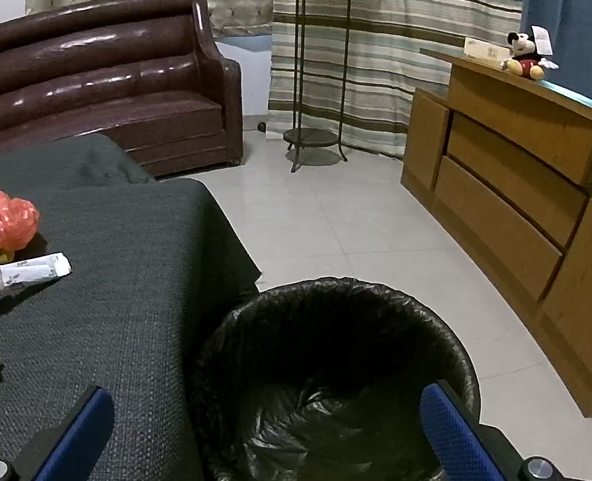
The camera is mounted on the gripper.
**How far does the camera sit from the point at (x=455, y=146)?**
4.2 ft.

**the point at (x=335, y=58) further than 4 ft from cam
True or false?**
True.

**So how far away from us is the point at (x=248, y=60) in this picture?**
7.0 ft.

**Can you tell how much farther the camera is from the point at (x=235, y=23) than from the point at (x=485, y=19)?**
1.8 ft.

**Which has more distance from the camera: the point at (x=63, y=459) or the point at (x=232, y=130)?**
The point at (x=232, y=130).

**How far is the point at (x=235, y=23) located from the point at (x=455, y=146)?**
5.0 ft.

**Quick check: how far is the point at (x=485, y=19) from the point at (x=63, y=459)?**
6.8 ft.

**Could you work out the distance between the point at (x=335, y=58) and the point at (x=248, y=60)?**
1.9 ft.

